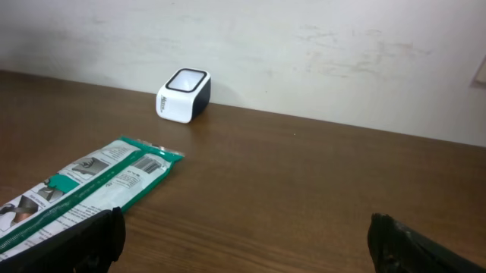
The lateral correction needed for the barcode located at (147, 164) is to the left.
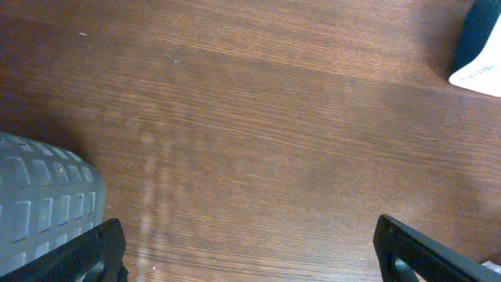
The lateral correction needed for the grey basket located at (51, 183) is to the left.
